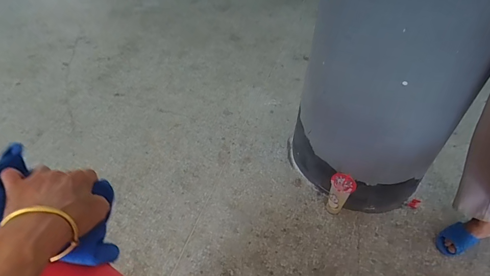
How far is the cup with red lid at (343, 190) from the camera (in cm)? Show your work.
Edge pixels: (350, 175), (326, 209)
True size ≈ 17.0 cm
Apparent size = √((350 - 326)² + (209 - 175)²) = 42 px
Focal length ≈ 300 px
Depth = focal length · true size / apparent size = 300 · 17.0 / 42 = 121.4 cm
